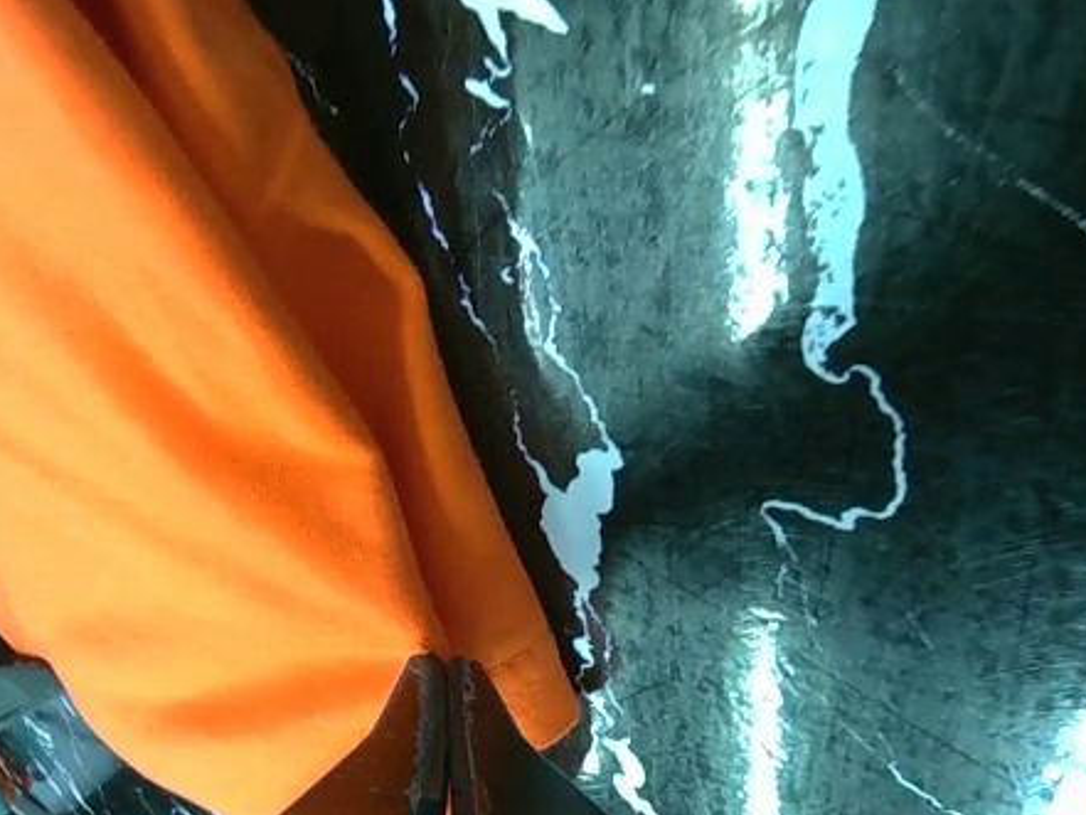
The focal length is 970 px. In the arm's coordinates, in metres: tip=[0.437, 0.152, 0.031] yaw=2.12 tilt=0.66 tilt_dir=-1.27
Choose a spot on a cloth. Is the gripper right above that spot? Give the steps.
Cloth: at (13, 227)
Going straight down, the gripper lands at: (495, 628)
Gap right in the image ~ -0.070 m
Gap up in the image ~ 0.058 m
Image right, in the arm's axes = (cos(yaw), sin(yaw)) = (cos(2.12), sin(2.12)) = (-0.522, 0.853)
Image up, in the arm's axes = (-sin(yaw), cos(yaw)) = (-0.853, -0.522)
Move = gap right * image right + gap up * image up = -0.070 * (-0.522, 0.853) + 0.058 * (-0.853, -0.522) = (-0.013, -0.090) m
Target = tip + move = (0.437, 0.152) + (-0.013, -0.090) = (0.424, 0.062) m
Distance to move = sqrt((-0.013)**2 + (-0.090)**2) = 0.091 m
Lined up (within 0.02 m)? 0.091 >= 0.02, so no
